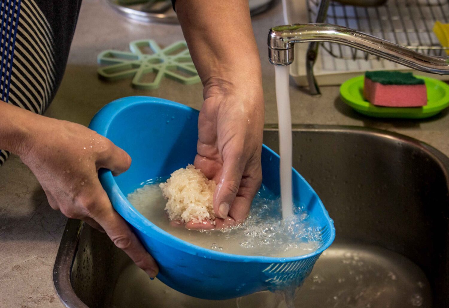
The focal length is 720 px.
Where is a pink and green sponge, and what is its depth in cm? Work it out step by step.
Position in the image: (394, 89)
Edge pixels: (363, 85), (426, 94)
Size in pixels = sqrt((426 - 363)^2 + (94 - 85)^2) = 64 px
Real size: about 8.5 cm
Distance = focal length * real size / size in pixels = 720 * 8.5 / 64 = 95.6 cm
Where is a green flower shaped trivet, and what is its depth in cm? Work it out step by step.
Position in the image: (149, 64)
Edge pixels: (98, 63), (194, 65)
Size in pixels = sqrt((194 - 98)^2 + (65 - 63)^2) = 96 px
Real size: about 15.3 cm
Distance = focal length * real size / size in pixels = 720 * 15.3 / 96 = 114.8 cm
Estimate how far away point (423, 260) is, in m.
0.936
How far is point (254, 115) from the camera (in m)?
0.804
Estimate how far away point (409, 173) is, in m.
0.938
